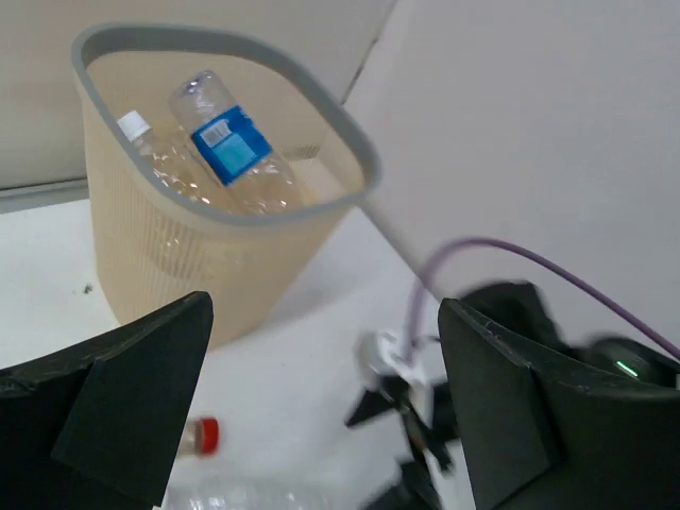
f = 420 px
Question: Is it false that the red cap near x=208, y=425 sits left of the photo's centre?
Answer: No

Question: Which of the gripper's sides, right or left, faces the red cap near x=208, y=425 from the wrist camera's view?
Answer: Left

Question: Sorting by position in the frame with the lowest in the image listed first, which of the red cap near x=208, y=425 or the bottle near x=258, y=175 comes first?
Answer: The red cap

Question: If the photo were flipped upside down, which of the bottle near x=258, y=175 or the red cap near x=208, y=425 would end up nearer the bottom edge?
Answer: The bottle

